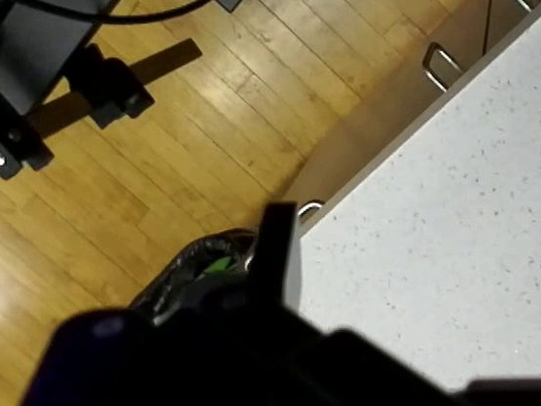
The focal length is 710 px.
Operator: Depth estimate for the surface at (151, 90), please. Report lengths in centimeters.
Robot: About 148.3 centimeters from the camera.
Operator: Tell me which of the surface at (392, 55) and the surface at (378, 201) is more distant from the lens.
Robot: The surface at (392, 55) is further.
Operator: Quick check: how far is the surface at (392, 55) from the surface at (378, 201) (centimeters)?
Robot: My estimate is 91.6 centimeters.
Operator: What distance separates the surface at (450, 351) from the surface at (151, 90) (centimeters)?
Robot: Estimated: 111.4 centimeters.
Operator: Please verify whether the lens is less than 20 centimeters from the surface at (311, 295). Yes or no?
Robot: no
